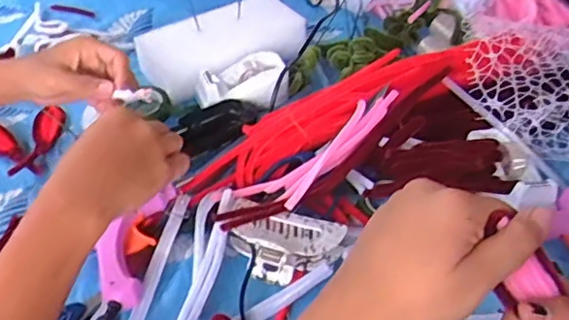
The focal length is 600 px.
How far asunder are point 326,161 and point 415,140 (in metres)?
0.090

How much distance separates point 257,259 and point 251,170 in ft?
0.329

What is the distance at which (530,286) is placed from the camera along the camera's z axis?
1.038 feet

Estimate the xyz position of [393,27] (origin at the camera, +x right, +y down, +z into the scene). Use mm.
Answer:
(137, -167, 756)

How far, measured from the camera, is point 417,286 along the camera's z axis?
29.3 cm

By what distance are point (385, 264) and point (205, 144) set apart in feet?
1.234

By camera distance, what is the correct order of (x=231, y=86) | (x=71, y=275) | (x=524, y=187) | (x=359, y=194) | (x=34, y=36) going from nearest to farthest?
(x=71, y=275)
(x=524, y=187)
(x=359, y=194)
(x=231, y=86)
(x=34, y=36)

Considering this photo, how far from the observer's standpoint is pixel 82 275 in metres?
0.517

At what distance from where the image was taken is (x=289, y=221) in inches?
20.31

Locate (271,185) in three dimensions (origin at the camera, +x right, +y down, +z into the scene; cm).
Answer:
(-1.2, 2.3, 54.6)

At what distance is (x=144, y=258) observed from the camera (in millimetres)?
508

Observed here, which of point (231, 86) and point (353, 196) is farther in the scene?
point (231, 86)

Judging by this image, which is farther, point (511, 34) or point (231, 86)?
point (231, 86)

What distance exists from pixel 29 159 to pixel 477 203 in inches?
18.14

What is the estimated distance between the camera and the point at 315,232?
50.5cm

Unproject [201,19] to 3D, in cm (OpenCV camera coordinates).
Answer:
(-9.8, -16.6, 71.3)

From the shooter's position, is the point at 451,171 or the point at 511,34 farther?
the point at 511,34

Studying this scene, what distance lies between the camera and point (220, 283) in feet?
1.663

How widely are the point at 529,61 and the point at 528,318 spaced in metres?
0.350

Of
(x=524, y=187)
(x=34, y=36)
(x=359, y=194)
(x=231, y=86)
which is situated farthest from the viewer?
(x=34, y=36)

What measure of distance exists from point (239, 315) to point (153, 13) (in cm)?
49.6

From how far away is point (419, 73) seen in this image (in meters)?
0.595

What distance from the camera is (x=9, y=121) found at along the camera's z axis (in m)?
0.661
